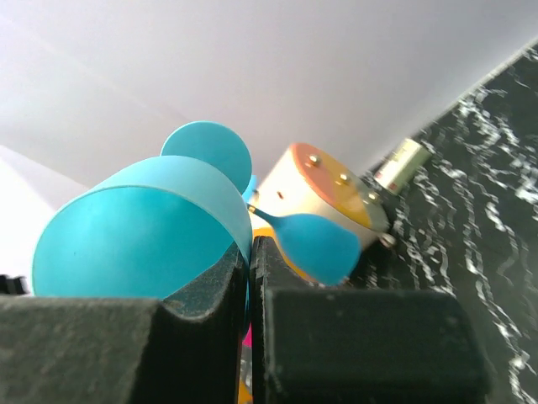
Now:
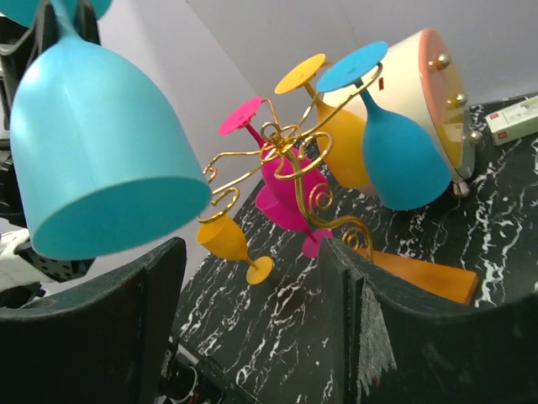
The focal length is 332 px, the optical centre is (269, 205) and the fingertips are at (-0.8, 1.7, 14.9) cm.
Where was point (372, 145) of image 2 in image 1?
[285, 245]
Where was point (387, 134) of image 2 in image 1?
[288, 233]
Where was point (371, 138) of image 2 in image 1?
[281, 241]
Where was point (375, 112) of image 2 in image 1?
[274, 222]
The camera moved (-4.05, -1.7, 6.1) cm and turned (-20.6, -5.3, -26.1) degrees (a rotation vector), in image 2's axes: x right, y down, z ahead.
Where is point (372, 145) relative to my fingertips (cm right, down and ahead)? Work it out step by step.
Match in image 1: (285, 245)
Lens distortion: small
Corrected for the turn = (285, 245) rotated by (20.6, 5.3, 26.1) degrees = (323, 138)
Disparity in x = 323 − 372 = -49 px
Pixels from centre = 323 − 269 = 54 px
Depth = (focal length × move right − pixels from centre × move ahead) / disparity = (332 × (-4.05) − 54 × 6.1) / (-49) = (-1344.6 − 329.4) / (-49) = -1674 / (-49) = 34.2 cm
Right of the camera = (x − centre x) × depth / focal length = (372 − 269) × 34.2 / 332 = 10.6 cm
Down from the camera = (y − centre y) × depth / focal length = (145 − 205) × 34.2 / 332 = -6.2 cm
From the fingertips = (right, down, depth) − fingertips = (10.6, -6.2, 34.2) − (-0.8, 1.7, 14.9) = (11.4, -7.9, 19.3) cm
Would the fingertips close on that exact spot? no
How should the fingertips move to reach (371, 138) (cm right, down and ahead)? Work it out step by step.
Match in image 1: (281, 241)
Lens distortion: small
Corrected for the turn = (281, 241) rotated by (20.6, 5.3, 26.1) degrees = (322, 133)
Disparity in x = 322 − 371 = -49 px
Pixels from centre = 322 − 269 = 53 px
Depth = (focal length × move right − pixels from centre × move ahead) / disparity = (332 × (-4.05) − 53 × 6.1) / (-49) = (-1344.6 − 323.3) / (-49) = -1667.9 / (-49) = 34.0 cm
Right of the camera = (x − centre x) × depth / focal length = (371 − 269) × 34.0 / 332 = 10.4 cm
Down from the camera = (y − centre y) × depth / focal length = (138 − 205) × 34.0 / 332 = -6.9 cm
From the fingertips = (right, down, depth) − fingertips = (10.4, -6.9, 34.0) − (-0.8, 1.7, 14.9) = (11.2, -8.6, 19.1) cm
Would the fingertips close on that exact spot? no
